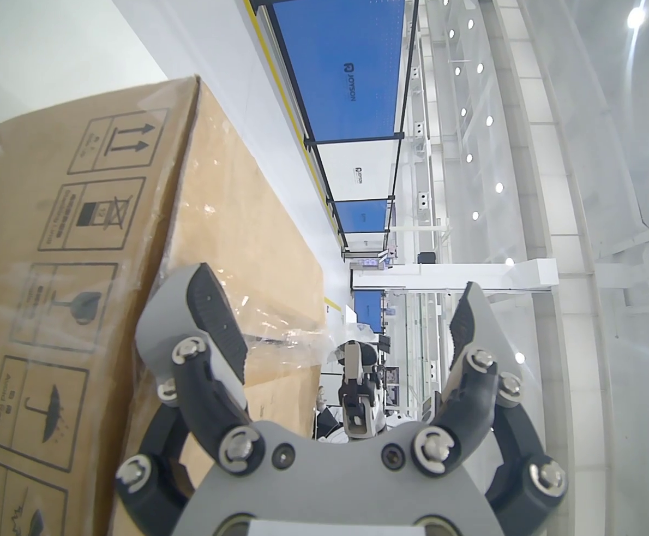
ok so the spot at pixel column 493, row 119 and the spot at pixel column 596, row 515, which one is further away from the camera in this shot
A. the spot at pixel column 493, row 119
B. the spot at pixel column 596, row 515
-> A.
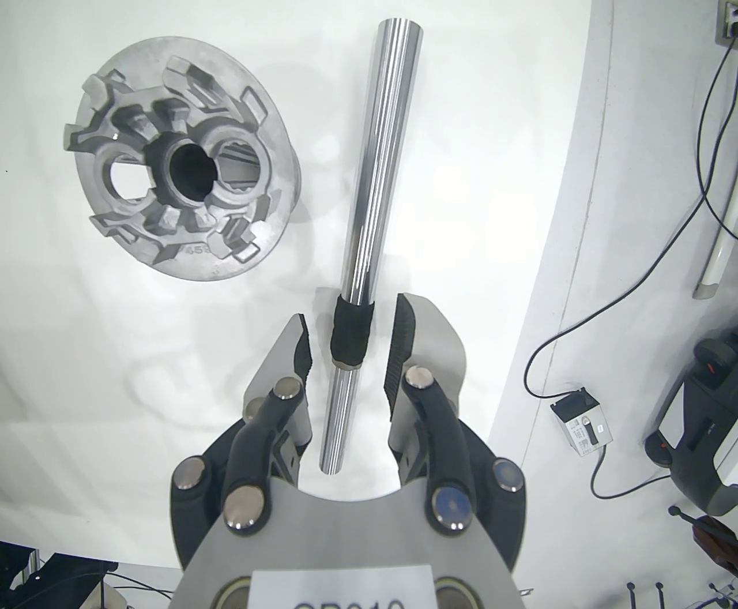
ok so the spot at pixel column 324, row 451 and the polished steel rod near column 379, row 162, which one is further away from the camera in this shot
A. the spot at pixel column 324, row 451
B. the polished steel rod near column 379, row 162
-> A.
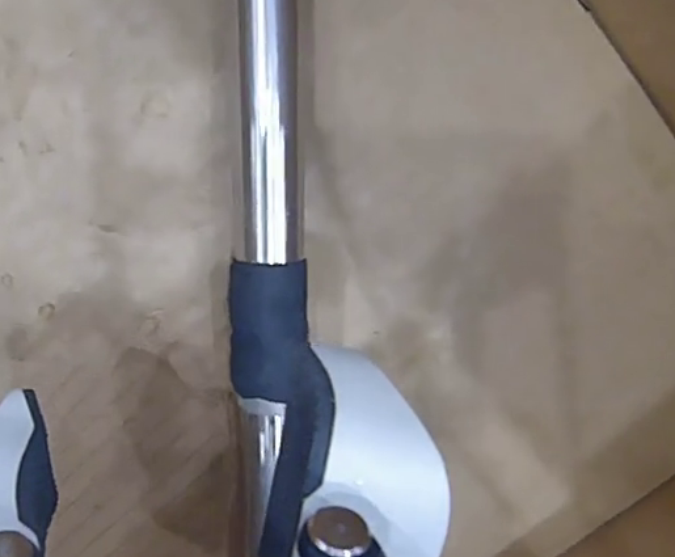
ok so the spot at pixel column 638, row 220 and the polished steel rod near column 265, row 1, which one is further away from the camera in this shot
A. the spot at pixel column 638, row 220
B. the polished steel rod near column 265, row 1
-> A.
